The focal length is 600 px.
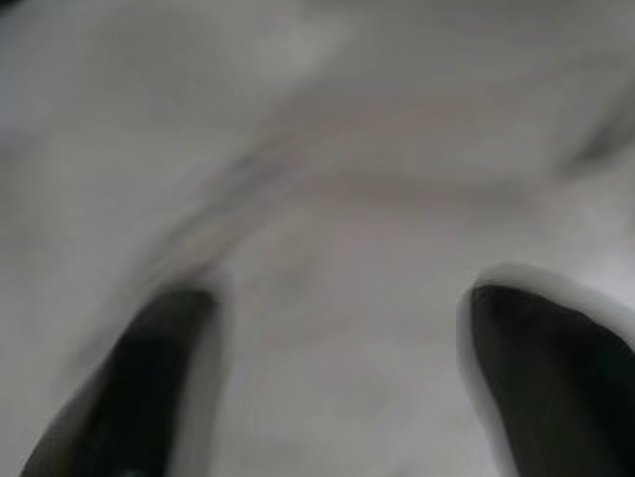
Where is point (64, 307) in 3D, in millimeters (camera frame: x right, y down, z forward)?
(-328, 88, 750)

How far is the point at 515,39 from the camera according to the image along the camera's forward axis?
2.840ft

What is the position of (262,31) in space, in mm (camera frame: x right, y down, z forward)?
(-77, -281, 833)

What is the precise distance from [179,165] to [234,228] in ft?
0.368

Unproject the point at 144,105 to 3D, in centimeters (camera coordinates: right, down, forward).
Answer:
(-23.4, -17.8, 80.1)

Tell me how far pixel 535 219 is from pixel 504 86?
18.6cm

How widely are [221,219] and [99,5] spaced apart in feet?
1.139

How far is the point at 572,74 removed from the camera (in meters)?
0.864

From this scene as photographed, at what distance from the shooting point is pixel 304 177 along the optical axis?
31.61 inches

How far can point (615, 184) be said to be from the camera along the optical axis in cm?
84.6

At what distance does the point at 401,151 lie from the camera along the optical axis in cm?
82.2

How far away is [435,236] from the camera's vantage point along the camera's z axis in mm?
808

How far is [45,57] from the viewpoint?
806 millimetres

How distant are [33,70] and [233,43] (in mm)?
275

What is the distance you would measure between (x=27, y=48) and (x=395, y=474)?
732 mm

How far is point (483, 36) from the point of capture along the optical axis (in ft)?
2.828

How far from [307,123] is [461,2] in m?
0.276

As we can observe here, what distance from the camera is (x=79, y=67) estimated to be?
31.73 inches
